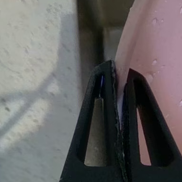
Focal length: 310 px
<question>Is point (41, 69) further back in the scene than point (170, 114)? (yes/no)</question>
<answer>Yes.</answer>
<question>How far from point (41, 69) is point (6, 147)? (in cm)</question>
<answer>7.2 cm.</answer>
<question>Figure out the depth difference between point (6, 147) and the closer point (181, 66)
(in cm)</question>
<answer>9.6 cm.</answer>
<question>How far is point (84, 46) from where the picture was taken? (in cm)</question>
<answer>28.2 cm.</answer>
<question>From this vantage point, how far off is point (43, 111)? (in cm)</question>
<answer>26.4 cm.</answer>
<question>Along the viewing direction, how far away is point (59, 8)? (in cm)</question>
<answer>27.8 cm.</answer>
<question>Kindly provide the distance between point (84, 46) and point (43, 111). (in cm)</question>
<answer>6.9 cm.</answer>
